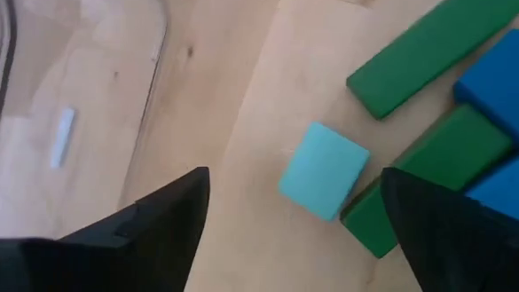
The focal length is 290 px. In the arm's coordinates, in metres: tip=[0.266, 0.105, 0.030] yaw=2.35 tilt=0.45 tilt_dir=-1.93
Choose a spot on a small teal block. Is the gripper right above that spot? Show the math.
Small teal block: at (324, 169)
Spot straight below the gripper: (300, 179)
Offset right in the picture ≈ 0.011 m
Offset up in the picture ≈ 0.004 m
Picture right, in the arm's axes = (cos(yaw), sin(yaw)) = (cos(2.35), sin(2.35)) = (-0.703, 0.711)
Picture up, in the arm's axes = (-sin(yaw), cos(yaw)) = (-0.711, -0.703)
Move = offset right × picture right + offset up × picture up = 0.011 × (-0.703, 0.711) + 0.004 × (-0.711, -0.703) = (-0.011, 0.005) m
New position = tip + move = (0.266, 0.105) + (-0.011, 0.005) = (0.255, 0.110) m
Length of the move = √((-0.011)² + 0.005²) = 0.012 m
Lined up (within 0.02 m)? 0.012 < 0.02, so yes
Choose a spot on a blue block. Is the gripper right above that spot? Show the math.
Blue block: at (515, 79)
Spot straight below the gripper: (300, 179)
Offset right in the picture ≈ 0.085 m
Offset up in the picture ≈ 0.040 m
Picture right, in the arm's axes = (cos(yaw), sin(yaw)) = (cos(2.35), sin(2.35)) = (-0.703, 0.711)
Picture up, in the arm's axes = (-sin(yaw), cos(yaw)) = (-0.711, -0.703)
Move = offset right × picture right + offset up × picture up = 0.085 × (-0.703, 0.711) + 0.040 × (-0.711, -0.703) = (-0.088, 0.032) m
New position = tip + move = (0.266, 0.105) + (-0.088, 0.032) = (0.178, 0.137) m
Length of the move = √((-0.088)² + 0.032²) = 0.094 m
Lined up (within 0.02 m)? 0.094 ≥ 0.02, so no
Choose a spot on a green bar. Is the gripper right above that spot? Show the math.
Green bar: at (439, 43)
Spot straight below the gripper: (300, 179)
Offset right in the picture ≈ 0.060 m
Offset up in the picture ≈ 0.058 m
Picture right, in the arm's axes = (cos(yaw), sin(yaw)) = (cos(2.35), sin(2.35)) = (-0.703, 0.711)
Picture up, in the arm's axes = (-sin(yaw), cos(yaw)) = (-0.711, -0.703)
Move = offset right × picture right + offset up × picture up = 0.060 × (-0.703, 0.711) + 0.058 × (-0.711, -0.703) = (-0.083, 0.002) m
New position = tip + move = (0.266, 0.105) + (-0.083, 0.002) = (0.183, 0.107) m
Length of the move = √((-0.083)² + 0.002²) = 0.083 m
Lined up (within 0.02 m)? 0.083 ≥ 0.02, so no
